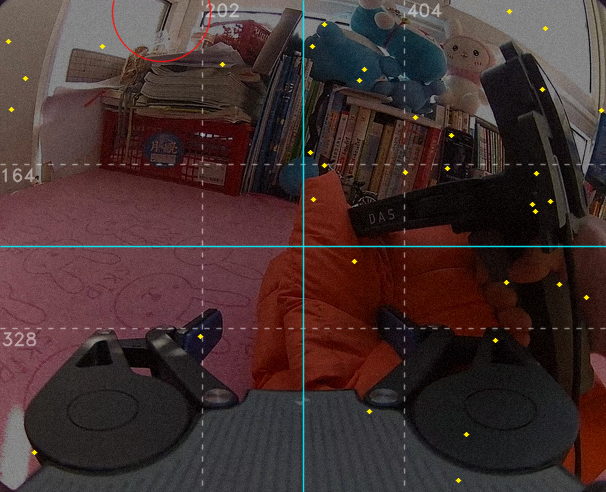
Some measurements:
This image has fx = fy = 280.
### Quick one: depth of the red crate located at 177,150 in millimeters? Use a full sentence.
The red crate located at 177,150 appears at a camera distance of 514 millimeters.

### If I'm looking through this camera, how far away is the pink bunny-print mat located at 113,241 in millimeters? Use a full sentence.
The distance between the lens and the pink bunny-print mat located at 113,241 is 256 millimeters.

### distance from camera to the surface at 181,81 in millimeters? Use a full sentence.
The range from the camera to the surface at 181,81 is 429 millimeters.

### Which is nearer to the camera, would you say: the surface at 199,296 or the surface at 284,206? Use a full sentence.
Comparing the surface at 199,296 with the surface at 284,206, the nearer to the camera is the surface at 199,296.

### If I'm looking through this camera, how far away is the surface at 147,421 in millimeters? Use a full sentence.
The image puts the surface at 147,421 at a depth of 47 millimeters.

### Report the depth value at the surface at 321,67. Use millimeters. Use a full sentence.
The z-distance from the camera to the surface at 321,67 is 475 millimeters.

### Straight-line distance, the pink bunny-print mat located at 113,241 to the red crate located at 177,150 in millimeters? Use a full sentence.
The distance from the pink bunny-print mat located at 113,241 to the red crate located at 177,150 is 323 millimeters.

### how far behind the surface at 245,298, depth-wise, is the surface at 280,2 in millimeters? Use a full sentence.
The depth of the surface at 280,2 minus the depth of the surface at 245,298 comes out to 330 millimeters.

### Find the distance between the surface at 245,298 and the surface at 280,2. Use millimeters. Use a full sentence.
The actual distance between the surface at 245,298 and the surface at 280,2 is close to 787 millimeters.

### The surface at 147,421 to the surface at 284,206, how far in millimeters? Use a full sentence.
The straight-line distance between the surface at 147,421 and the surface at 284,206 is 489 millimeters.

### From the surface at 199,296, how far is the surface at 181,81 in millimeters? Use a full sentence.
The 3D distance between the surface at 199,296 and the surface at 181,81 comes to 429 millimeters.

